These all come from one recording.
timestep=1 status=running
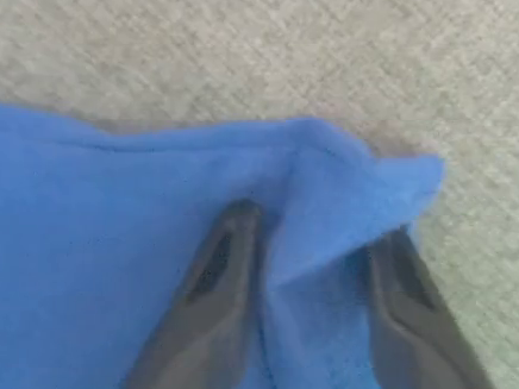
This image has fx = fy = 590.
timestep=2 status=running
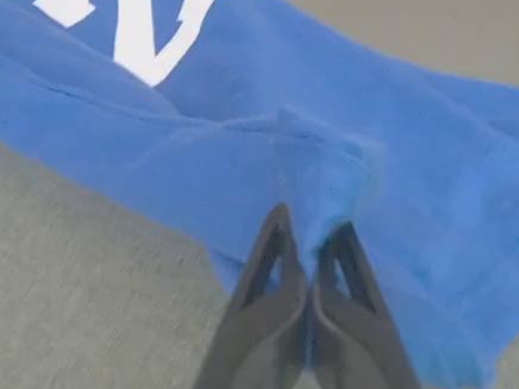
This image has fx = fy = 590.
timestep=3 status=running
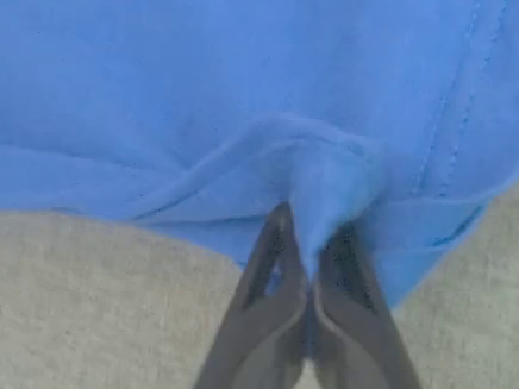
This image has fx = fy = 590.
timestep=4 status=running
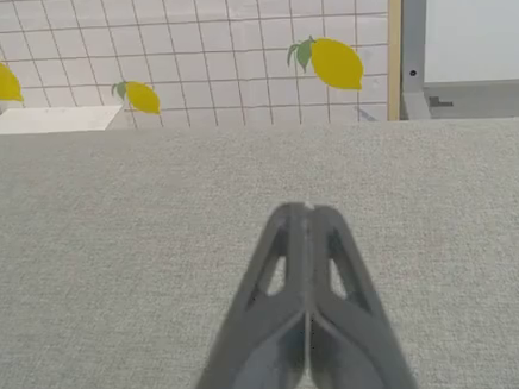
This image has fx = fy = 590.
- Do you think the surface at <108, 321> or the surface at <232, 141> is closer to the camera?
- The surface at <108, 321>.
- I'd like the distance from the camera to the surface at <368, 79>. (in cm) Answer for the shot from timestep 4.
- About 94.0 centimetres.
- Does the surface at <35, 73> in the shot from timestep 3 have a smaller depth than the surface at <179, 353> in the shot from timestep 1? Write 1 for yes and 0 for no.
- 0
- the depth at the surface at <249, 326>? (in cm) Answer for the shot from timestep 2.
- About 8.0 centimetres.
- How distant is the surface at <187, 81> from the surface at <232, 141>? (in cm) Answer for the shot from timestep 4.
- About 57.9 centimetres.
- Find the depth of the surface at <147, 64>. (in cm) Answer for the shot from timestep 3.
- About 16.4 centimetres.
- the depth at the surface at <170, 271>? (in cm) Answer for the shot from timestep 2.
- About 20.3 centimetres.
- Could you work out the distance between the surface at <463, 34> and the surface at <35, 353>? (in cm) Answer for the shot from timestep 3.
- About 14.7 centimetres.
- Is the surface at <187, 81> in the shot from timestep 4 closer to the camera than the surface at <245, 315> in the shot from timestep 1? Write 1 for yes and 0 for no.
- 0
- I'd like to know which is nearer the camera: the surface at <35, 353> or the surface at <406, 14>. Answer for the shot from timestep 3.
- The surface at <406, 14>.
